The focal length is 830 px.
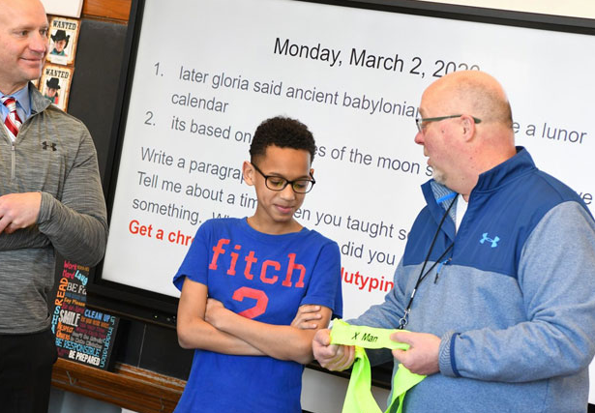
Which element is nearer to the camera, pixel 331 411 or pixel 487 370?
pixel 487 370

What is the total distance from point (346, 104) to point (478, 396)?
1617 mm

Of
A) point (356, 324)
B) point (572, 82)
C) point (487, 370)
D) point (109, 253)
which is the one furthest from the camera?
point (109, 253)

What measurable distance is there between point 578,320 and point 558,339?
56mm

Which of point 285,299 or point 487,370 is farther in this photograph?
point 285,299

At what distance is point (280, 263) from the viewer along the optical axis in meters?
2.25

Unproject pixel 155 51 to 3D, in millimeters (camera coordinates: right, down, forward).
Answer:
(-586, -638, 3433)

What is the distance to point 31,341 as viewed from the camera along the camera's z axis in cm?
232

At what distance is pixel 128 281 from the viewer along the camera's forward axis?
11.1ft

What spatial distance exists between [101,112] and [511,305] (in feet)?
8.23

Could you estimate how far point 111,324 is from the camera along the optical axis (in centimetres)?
367

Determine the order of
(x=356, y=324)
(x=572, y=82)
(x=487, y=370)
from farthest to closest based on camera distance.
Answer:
(x=572, y=82), (x=356, y=324), (x=487, y=370)

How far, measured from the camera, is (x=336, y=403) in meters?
3.21

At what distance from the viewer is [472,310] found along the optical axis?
1772mm

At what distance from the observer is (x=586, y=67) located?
281 cm

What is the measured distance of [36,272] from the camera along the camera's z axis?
2.32m

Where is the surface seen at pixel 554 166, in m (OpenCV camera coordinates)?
(0.87, -0.13, 2.84)

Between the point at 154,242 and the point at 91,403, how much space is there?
1.00 m

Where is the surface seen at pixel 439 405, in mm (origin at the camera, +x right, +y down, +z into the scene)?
(302, 424, 1766)

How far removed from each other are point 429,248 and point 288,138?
1.85 ft

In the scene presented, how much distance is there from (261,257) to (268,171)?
235mm

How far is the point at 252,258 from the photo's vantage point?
2.26 metres

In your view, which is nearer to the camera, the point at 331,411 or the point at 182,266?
the point at 182,266
